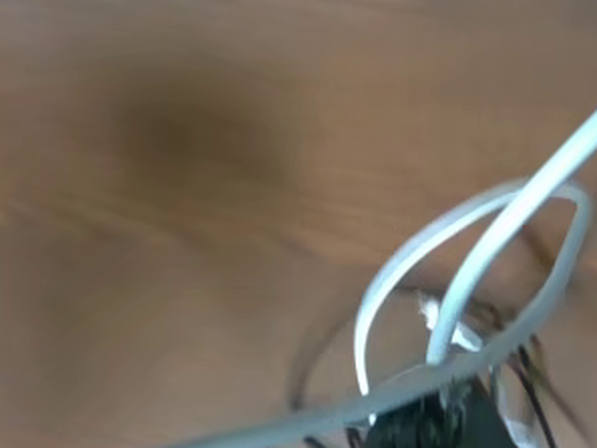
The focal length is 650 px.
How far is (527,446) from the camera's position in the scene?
400mm

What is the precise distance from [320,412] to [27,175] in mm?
344

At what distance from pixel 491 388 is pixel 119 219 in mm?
330

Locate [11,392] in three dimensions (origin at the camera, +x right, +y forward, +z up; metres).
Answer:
(-0.219, 0.564, -0.131)

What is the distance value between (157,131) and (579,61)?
0.348 metres

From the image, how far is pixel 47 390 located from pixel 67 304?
0.219 feet

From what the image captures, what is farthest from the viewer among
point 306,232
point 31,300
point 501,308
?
point 31,300

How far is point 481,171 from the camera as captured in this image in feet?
1.499

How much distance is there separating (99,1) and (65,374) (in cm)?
33.8

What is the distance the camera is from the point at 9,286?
59.3 centimetres

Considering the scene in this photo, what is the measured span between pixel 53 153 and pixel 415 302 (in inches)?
13.89

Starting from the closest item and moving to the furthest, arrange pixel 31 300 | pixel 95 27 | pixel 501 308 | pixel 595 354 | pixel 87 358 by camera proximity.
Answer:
1. pixel 595 354
2. pixel 501 308
3. pixel 87 358
4. pixel 31 300
5. pixel 95 27

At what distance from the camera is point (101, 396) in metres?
0.531

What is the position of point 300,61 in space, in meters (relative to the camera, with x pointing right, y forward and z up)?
(0.004, 0.541, 0.134)

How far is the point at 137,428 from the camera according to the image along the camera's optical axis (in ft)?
1.681

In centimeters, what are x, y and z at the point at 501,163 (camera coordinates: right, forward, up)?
(14.6, 45.3, 4.3)

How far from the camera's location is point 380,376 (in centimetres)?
45.0

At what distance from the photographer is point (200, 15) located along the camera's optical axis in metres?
0.593

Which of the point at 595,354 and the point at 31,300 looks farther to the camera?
the point at 31,300

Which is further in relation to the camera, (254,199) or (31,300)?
(31,300)

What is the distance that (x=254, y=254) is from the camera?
511mm

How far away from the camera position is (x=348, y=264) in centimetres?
47.9

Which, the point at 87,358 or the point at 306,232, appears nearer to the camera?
the point at 306,232
